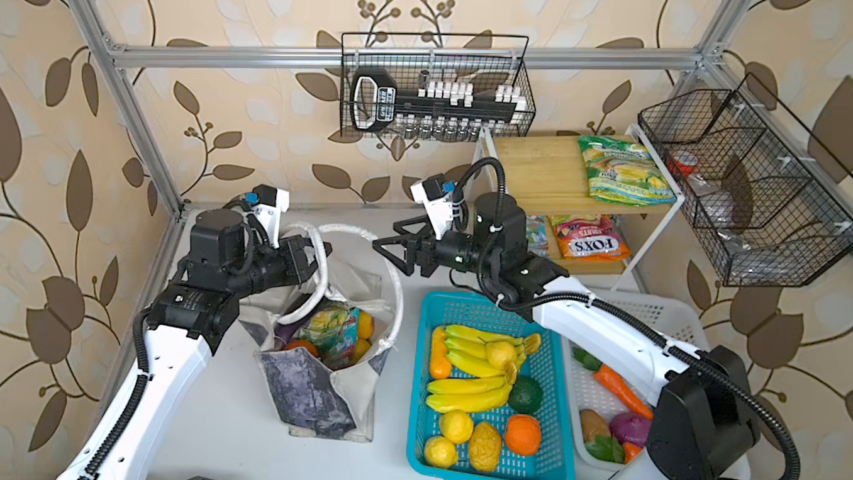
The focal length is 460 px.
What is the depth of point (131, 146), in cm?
107.3
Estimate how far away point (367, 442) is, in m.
0.85
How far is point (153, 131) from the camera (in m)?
1.09
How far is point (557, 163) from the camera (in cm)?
84.1
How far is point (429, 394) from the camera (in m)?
0.87
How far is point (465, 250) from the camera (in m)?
0.68
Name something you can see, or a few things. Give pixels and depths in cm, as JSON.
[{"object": "small orange fruit", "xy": [441, 366], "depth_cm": 89.8}, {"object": "green snack bag", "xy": [618, 170], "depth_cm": 77.4}, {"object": "yellow corn cob", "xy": [485, 443], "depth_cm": 80.2}, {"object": "yellow lemon", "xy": [458, 426], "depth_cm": 81.9}, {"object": "yellow round fruit", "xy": [440, 453], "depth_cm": 78.9}, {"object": "orange tangerine", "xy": [524, 434], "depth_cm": 79.8}]
